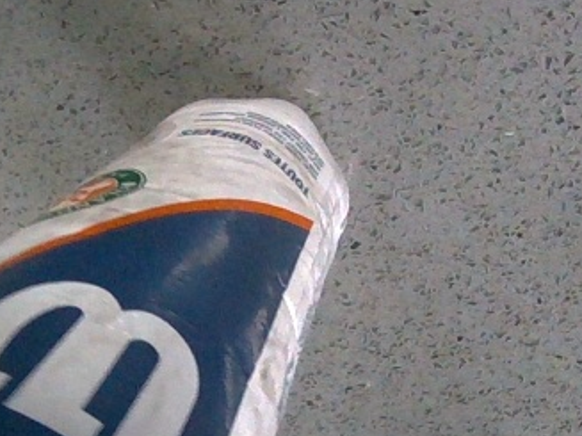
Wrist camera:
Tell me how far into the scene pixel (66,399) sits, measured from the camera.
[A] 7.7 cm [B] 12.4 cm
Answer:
[A] 7.7 cm
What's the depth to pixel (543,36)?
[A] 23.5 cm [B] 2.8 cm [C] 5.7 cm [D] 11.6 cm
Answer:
[A] 23.5 cm
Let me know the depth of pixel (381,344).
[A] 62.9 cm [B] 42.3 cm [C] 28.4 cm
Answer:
[C] 28.4 cm
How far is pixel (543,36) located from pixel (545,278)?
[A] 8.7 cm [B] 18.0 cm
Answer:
[A] 8.7 cm
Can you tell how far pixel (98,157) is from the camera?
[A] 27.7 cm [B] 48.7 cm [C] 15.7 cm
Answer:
[A] 27.7 cm
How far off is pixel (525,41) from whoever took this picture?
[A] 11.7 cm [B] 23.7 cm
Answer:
[B] 23.7 cm
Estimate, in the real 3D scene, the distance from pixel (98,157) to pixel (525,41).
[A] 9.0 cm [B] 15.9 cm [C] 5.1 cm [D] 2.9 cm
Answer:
[B] 15.9 cm
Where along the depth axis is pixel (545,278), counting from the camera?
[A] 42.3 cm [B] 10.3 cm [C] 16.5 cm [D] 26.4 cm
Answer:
[D] 26.4 cm
